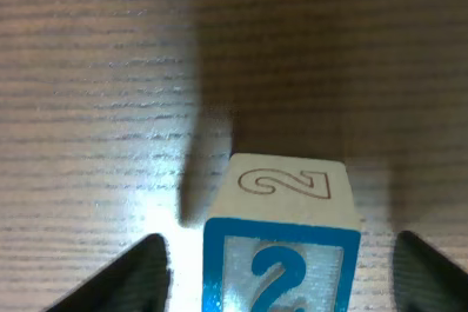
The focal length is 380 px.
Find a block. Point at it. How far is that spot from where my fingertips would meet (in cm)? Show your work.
Where the fingertips would meet: at (274, 262), depth: about 9.5 cm
Block: at (282, 224), depth: about 6.9 cm
Forward = object depth - fingertip depth = 6.9 - 9.5 = -2.6 cm
Right of the fingertips: about 0.2 cm
Down from the fingertips: about -1.6 cm
Total distance = sqrt(forward^2 + right^2 + down^2) = sqrt((-2.6)^2 + 0.2^2 + (-1.6)^2) = 3.1 cm
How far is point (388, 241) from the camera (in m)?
0.105
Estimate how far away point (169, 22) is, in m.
0.090
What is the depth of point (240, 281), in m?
0.073
